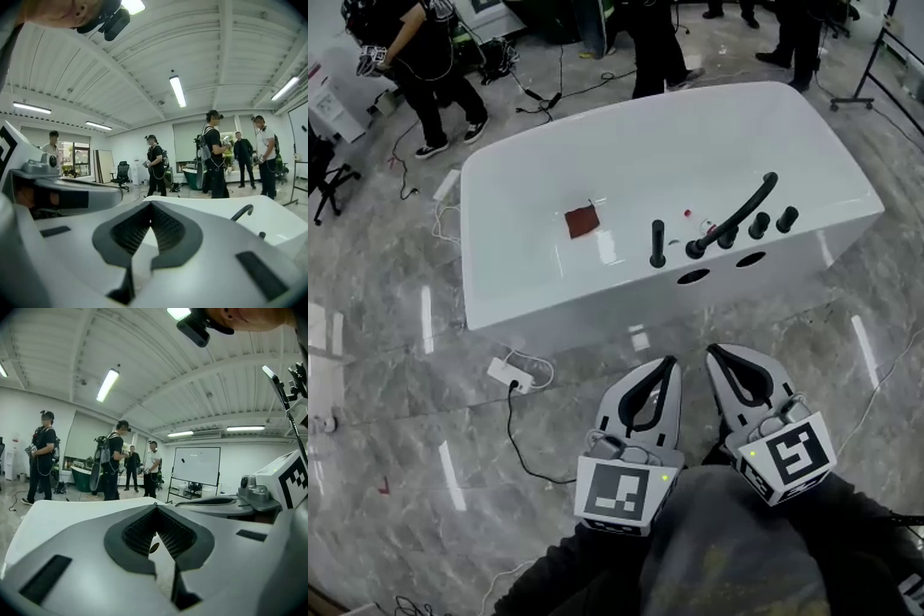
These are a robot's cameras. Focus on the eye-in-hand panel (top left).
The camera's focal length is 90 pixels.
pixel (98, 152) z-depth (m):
4.2
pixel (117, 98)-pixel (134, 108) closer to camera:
pixel (117, 98)
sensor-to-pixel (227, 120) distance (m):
2.9
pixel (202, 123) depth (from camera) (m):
3.3
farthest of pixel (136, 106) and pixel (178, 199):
pixel (136, 106)
